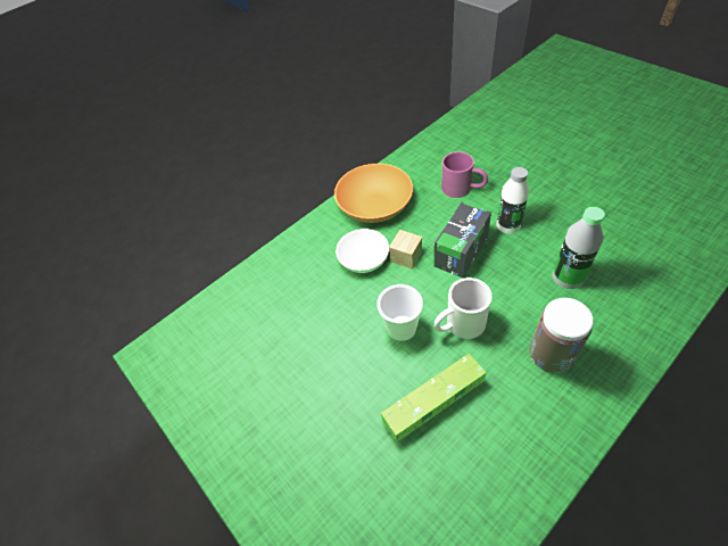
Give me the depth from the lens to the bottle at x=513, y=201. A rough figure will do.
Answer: 92 cm
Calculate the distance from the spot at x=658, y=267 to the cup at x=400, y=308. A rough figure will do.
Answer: 51 cm
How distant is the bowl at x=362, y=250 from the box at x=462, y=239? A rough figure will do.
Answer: 22 cm
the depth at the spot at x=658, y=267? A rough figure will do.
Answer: 90 cm
